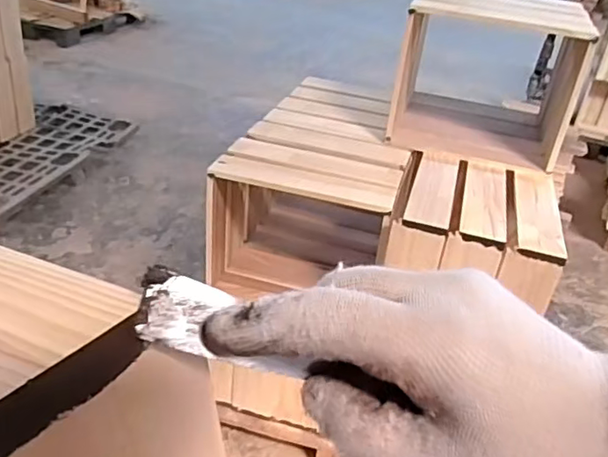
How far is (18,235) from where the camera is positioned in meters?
2.365

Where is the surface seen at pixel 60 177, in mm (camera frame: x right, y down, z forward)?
(-1102, -232, 2623)

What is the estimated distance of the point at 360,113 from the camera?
5.618 ft

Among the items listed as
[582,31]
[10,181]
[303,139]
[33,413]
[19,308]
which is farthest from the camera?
[10,181]

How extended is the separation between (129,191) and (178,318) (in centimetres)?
266.5

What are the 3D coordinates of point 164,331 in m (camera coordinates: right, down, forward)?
(-0.050, 0.037, 0.207)

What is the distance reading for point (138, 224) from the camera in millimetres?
2521

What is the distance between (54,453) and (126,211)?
8.325ft

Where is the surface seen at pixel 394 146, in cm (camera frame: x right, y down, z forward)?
(24.0, -21.9, 154.7)

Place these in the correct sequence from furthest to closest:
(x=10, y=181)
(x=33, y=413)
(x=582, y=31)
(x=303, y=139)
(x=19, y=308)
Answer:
(x=10, y=181)
(x=303, y=139)
(x=582, y=31)
(x=19, y=308)
(x=33, y=413)

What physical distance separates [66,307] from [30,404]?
0.141ft

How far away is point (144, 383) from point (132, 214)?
2.484 metres

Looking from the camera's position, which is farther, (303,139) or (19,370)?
(303,139)

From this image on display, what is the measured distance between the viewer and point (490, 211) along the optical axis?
127.8cm

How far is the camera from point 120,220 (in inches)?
100.38

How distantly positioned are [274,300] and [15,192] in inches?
98.04

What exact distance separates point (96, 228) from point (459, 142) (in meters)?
1.584

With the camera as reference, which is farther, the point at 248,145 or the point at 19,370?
the point at 248,145

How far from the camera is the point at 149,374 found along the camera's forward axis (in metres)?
0.214

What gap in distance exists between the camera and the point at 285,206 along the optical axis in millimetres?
1852

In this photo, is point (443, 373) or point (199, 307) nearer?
point (443, 373)

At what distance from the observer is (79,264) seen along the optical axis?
2.239 m

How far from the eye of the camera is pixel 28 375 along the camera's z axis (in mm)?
174
